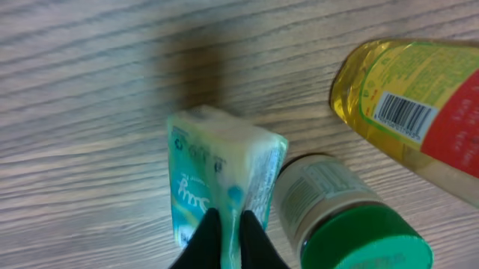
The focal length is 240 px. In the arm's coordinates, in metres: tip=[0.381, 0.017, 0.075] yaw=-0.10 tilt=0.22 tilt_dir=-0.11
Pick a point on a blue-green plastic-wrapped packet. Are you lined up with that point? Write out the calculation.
Blue-green plastic-wrapped packet: pixel (227, 154)
Spot straight below the gripper: (236, 222)
Offset right in the picture ~ -0.003 m
Offset up in the picture ~ 0.029 m
Picture right, in the arm's axes = (cos(yaw), sin(yaw)) = (cos(-0.10), sin(-0.10)) = (0.995, -0.100)
Picture up, in the arm's axes = (-sin(yaw), cos(yaw)) = (0.100, 0.995)
Move = offset right * picture right + offset up * picture up = -0.003 * (0.995, -0.100) + 0.029 * (0.100, 0.995) = (0.000, 0.029) m
Target = tip + move = (0.381, 0.017) + (0.000, 0.029) = (0.381, 0.046) m
Length of the move = sqrt(0.000**2 + 0.029**2) = 0.029 m
Lined up (within 0.02 m)? 0.029 >= 0.02, so no
